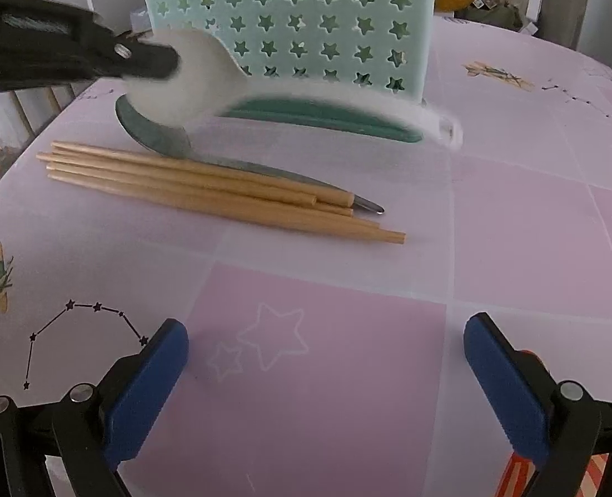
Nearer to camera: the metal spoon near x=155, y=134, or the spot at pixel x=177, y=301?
That's the spot at pixel x=177, y=301.
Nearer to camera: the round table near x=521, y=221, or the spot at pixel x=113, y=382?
That's the spot at pixel x=113, y=382.
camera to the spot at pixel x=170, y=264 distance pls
That's 14.5 cm.
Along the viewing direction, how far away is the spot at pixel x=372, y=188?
The depth is 16.7 cm.
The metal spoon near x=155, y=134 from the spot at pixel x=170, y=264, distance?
They're about 8.5 cm apart.
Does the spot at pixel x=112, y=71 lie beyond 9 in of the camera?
no
